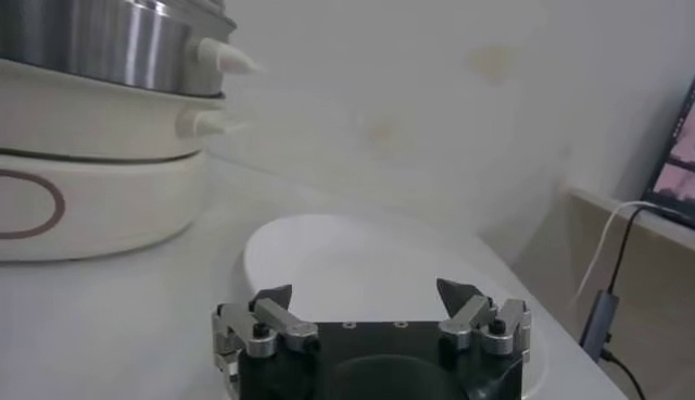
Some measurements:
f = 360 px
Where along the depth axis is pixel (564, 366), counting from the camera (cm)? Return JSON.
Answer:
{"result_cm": 36.6}
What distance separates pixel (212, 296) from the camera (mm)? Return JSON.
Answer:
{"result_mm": 305}
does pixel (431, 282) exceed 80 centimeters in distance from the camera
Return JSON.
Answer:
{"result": false}
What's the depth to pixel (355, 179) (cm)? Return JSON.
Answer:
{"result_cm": 70.5}
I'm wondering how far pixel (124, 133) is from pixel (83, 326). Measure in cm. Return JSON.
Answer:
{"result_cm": 14.1}
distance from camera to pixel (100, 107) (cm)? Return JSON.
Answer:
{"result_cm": 25.0}
